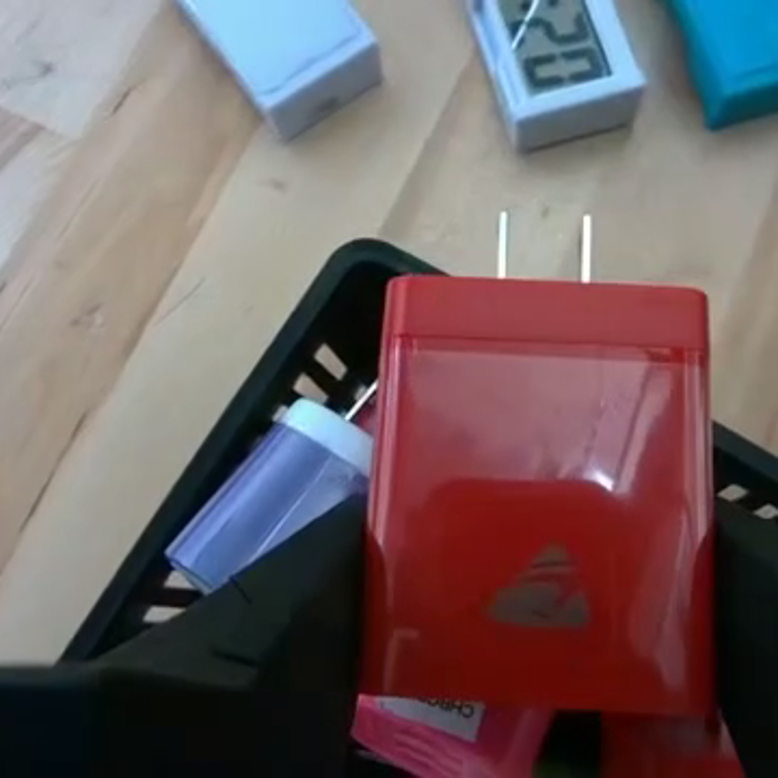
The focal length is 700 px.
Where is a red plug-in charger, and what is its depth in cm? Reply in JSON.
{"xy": [541, 539], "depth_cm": 8.5}
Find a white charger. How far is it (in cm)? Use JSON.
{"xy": [297, 50], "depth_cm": 16.9}
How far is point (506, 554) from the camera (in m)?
0.09
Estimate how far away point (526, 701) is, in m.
0.08
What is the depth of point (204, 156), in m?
0.18
